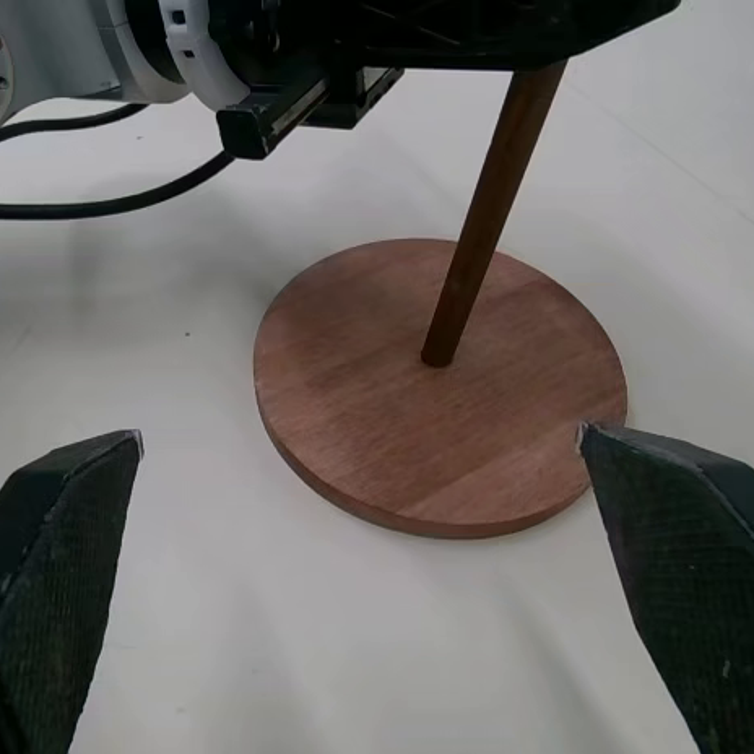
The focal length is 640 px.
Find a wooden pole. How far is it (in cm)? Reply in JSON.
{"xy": [528, 98], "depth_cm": 15.9}
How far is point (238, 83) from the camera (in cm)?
18.4
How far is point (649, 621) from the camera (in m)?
0.08
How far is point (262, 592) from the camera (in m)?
0.20
